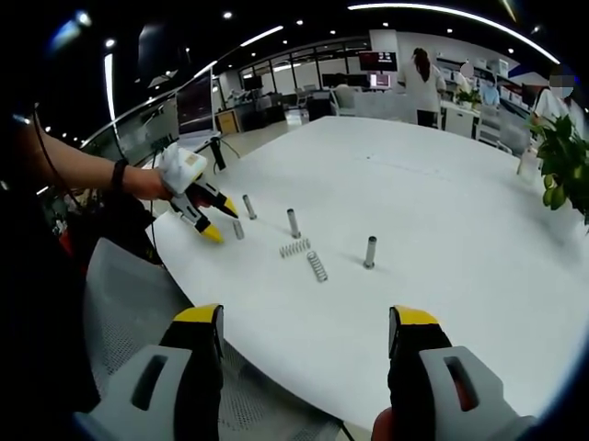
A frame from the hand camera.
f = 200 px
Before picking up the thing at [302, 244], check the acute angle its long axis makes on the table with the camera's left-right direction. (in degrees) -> 20°
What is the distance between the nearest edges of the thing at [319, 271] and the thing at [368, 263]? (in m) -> 0.06 m
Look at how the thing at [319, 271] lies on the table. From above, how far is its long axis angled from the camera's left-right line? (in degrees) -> 71°
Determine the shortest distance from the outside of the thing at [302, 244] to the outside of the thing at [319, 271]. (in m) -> 0.02 m
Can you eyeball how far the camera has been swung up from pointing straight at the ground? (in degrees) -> 51°
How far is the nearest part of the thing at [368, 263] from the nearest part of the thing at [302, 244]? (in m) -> 0.10 m
